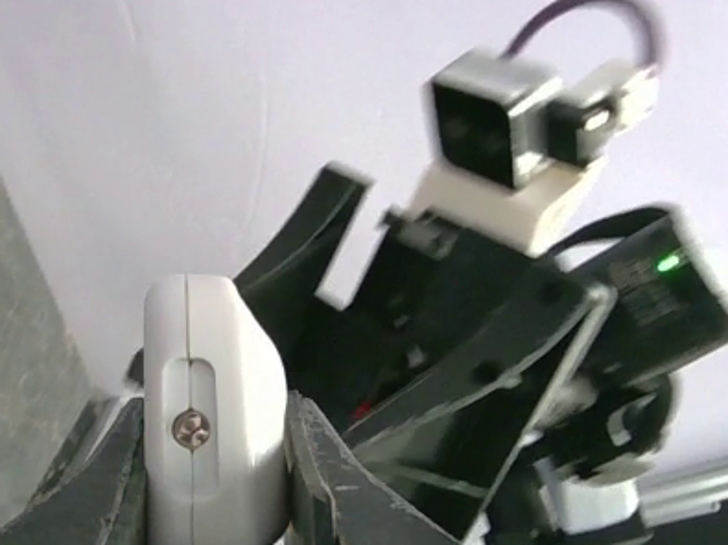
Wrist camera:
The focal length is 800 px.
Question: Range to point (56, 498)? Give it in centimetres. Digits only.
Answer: 9.1

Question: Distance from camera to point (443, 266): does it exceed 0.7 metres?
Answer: no

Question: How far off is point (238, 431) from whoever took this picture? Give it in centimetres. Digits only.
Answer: 10.3

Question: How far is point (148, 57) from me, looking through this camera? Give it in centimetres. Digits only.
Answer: 75.7

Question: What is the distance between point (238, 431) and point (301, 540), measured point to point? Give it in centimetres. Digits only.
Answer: 1.6

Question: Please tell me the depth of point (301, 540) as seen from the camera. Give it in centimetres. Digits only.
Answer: 10.3

